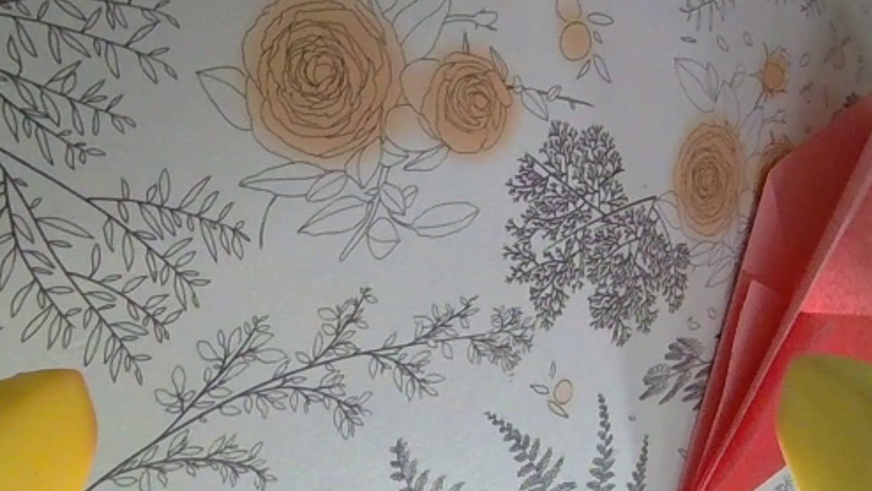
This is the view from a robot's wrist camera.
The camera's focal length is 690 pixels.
(1) Euclidean distance, fingertips → the plane at column 839, row 287?
Solution: 0.231 m
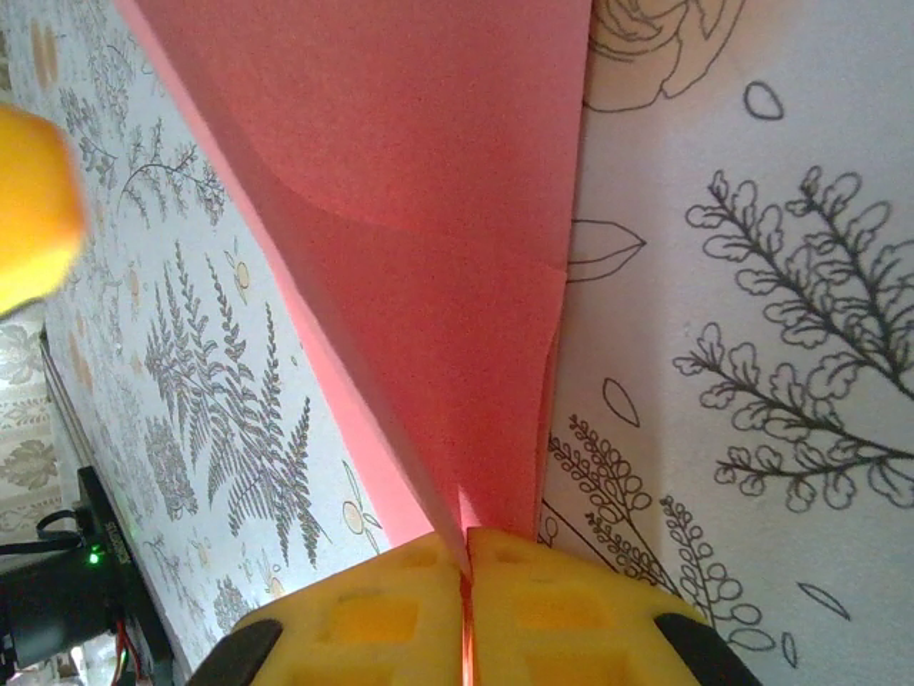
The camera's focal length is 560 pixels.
(2) Euclidean distance, fingertips → the thin salmon-pink folded paper at column 430, row 215?
Solution: 0.056 m
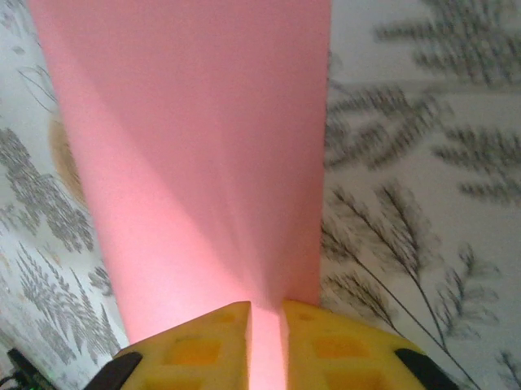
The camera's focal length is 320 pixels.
(3) Euclidean distance, fingertips → the paper at column 196, row 146?
Solution: 0.053 m
